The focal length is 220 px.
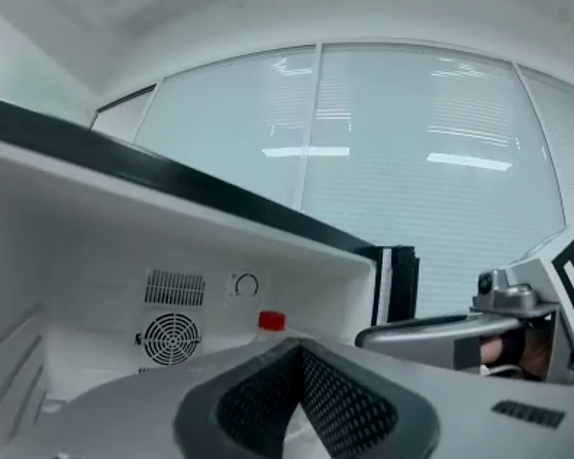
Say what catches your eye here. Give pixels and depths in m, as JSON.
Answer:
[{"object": "round fan grille", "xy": [170, 339], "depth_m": 0.274}]

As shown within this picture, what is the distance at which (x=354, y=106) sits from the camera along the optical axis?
31.71 inches

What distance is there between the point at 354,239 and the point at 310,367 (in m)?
0.179

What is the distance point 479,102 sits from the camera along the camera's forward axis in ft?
2.211

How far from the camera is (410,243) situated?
62.8cm

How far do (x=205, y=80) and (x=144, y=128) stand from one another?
1.455 ft

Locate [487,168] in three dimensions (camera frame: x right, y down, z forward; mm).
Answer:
(730, -233, 612)

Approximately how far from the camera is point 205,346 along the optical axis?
0.312 m

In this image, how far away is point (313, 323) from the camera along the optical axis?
31.5 cm

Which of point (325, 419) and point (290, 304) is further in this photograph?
point (290, 304)

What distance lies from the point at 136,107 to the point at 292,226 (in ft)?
5.628

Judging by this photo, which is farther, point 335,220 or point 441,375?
point 335,220

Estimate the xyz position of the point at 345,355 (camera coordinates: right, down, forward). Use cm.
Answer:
(2.5, 5.6, 8.6)

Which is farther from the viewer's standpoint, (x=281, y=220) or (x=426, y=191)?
(x=426, y=191)

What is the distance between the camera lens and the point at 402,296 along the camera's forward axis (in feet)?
0.828

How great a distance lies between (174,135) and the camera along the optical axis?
1.013 metres

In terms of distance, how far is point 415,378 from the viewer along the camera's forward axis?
2.32 inches

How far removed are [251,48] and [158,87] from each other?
643mm
